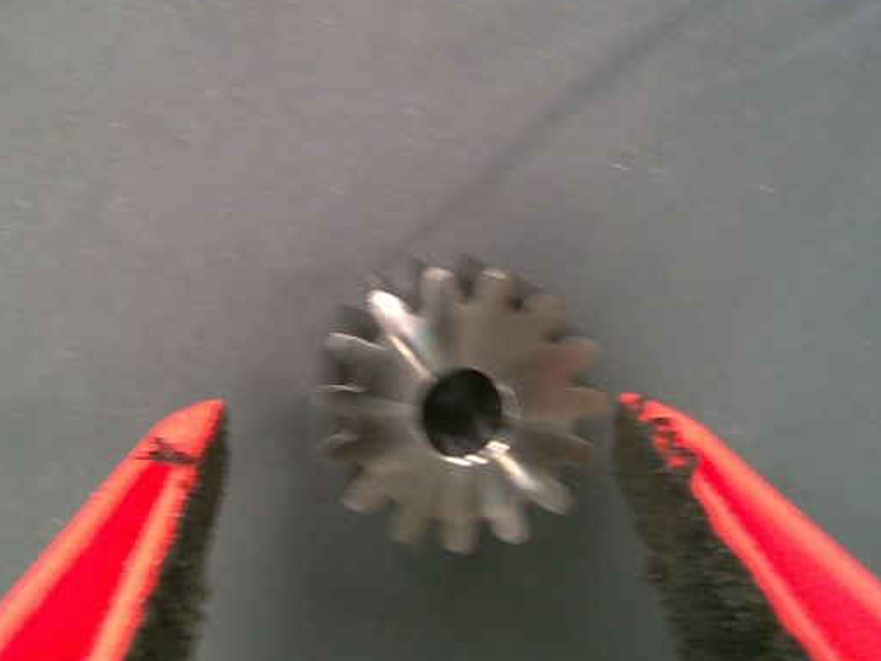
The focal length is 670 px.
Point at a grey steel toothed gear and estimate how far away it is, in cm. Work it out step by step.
Location: (458, 401)
Endpoints: (435, 520), (490, 269)
Size in the image = √((490 - 435)² + (520 - 269)²) = 257 px
Actual size ≈ 3.7 cm
Depth = focal length · actual size / size in the image = 670 · 3.7 / 257 = 9.6 cm
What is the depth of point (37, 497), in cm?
12.6
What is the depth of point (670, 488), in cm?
7.5
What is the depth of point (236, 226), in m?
0.131
